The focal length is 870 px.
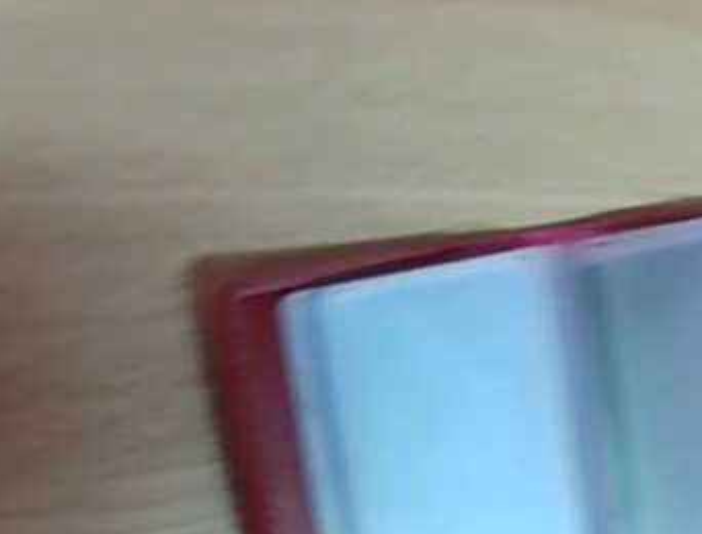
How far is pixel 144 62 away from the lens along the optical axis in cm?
16.2

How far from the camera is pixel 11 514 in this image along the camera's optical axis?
0.466 feet

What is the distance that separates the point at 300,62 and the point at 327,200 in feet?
0.096

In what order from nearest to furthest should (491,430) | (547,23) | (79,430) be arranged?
(79,430) < (491,430) < (547,23)

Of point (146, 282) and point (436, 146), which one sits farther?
point (436, 146)

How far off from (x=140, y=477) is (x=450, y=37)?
0.117 m

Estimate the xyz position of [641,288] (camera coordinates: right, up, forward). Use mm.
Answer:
(69, -5, 199)

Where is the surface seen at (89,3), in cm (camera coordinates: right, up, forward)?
(-5.1, 5.2, 15.7)

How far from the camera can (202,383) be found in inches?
6.34

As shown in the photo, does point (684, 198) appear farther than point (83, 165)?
Yes

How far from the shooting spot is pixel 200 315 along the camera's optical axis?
162 millimetres

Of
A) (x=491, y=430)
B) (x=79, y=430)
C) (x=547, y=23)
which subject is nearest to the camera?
(x=79, y=430)

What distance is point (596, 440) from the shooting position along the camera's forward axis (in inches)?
7.44

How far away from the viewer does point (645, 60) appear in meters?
0.222

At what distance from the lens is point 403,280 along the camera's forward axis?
0.171 meters

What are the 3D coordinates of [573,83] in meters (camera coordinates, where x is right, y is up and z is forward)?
(0.055, 0.047, 0.209)

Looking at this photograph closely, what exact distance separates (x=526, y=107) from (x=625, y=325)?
0.056 m

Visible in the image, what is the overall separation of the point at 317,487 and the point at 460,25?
109mm

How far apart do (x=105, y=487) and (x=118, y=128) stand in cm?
6.7

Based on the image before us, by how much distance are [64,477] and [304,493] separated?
45mm

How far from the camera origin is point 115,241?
15.6 centimetres

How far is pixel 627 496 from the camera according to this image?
0.191 m
